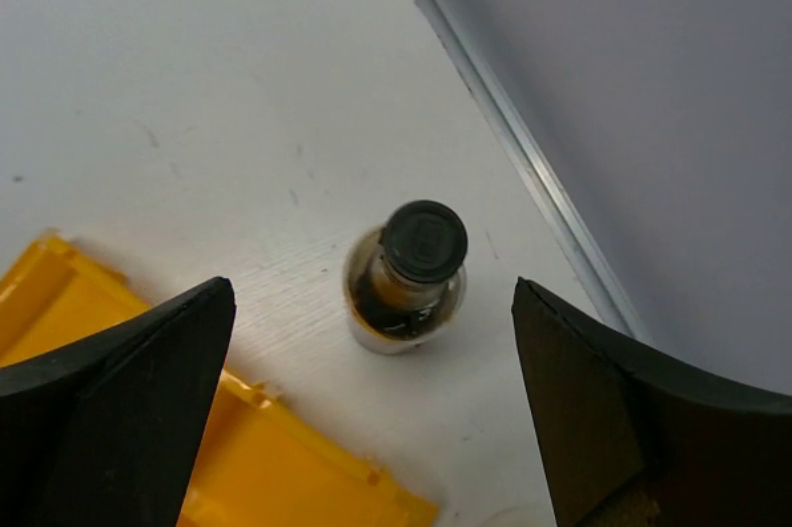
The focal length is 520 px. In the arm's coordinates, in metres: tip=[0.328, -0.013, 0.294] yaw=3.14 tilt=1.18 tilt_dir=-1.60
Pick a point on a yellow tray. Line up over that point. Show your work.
Yellow tray: at (270, 482)
Going straight down, the gripper lands at: (367, 355)
Gap right in the image ≈ -0.070 m
Gap up in the image ≈ -0.093 m
Image right, in the arm's axes = (cos(yaw), sin(yaw)) = (cos(3.14), sin(3.14)) = (-1.000, 0.002)
Image up, in the arm's axes = (-sin(yaw), cos(yaw)) = (-0.002, -1.000)
Move = gap right · image right + gap up · image up = -0.070 · (-1.000, 0.002) + (-0.093) · (-0.002, -1.000) = (0.070, 0.093) m
Goal = tip + move = (0.328, -0.013) + (0.070, 0.093) = (0.398, 0.080) m
Length of the move = √(0.070² + 0.093²) = 0.116 m
Already lined up (within 0.02 m)? 0.116 ≥ 0.02, so no
